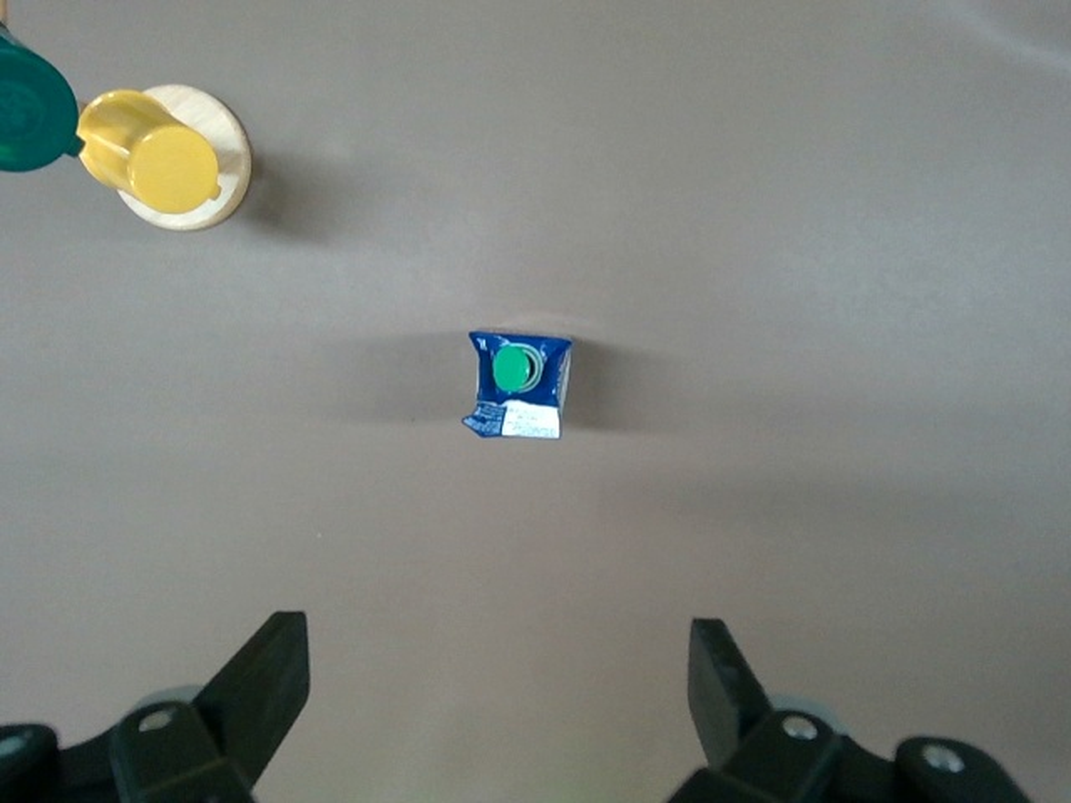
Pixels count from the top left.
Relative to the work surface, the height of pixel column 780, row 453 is 0.000 metres.
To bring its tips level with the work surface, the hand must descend 0.479 metres.
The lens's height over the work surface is 0.633 metres.
